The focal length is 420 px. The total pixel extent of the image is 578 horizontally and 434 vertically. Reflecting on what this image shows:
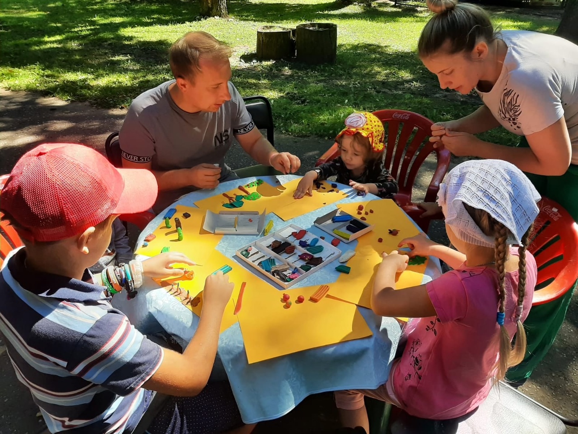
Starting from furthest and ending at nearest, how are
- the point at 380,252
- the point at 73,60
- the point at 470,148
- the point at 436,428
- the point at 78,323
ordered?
1. the point at 73,60
2. the point at 470,148
3. the point at 380,252
4. the point at 436,428
5. the point at 78,323

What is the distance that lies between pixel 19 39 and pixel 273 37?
5.79 m

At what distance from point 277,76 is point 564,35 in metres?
4.11

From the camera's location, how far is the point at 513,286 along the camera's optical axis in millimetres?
1343

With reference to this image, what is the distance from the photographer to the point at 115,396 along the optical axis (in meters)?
1.26

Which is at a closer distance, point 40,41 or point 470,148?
point 470,148

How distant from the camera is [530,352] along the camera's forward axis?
2041 millimetres

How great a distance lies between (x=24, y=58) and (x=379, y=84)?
21.8 feet

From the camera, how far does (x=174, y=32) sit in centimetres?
977

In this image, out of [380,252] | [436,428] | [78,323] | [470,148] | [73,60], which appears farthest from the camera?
[73,60]

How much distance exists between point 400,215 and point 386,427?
955 millimetres

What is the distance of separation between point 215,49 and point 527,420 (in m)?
2.19

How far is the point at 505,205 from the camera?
48.6 inches

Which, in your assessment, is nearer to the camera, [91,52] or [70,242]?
[70,242]

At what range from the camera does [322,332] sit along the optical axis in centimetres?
137

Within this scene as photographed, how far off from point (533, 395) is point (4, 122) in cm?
643

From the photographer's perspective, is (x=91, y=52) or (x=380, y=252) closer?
(x=380, y=252)

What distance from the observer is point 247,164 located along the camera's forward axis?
14.9 feet

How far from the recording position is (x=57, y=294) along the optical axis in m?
1.06

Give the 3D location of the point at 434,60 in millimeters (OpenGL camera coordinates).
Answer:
(693, 746, -1980)

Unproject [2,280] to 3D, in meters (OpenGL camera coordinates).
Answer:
(-0.75, -0.16, -1.09)

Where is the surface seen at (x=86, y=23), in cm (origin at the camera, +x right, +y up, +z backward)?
(-529, 505, -1084)

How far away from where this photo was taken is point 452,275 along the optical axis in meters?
1.32
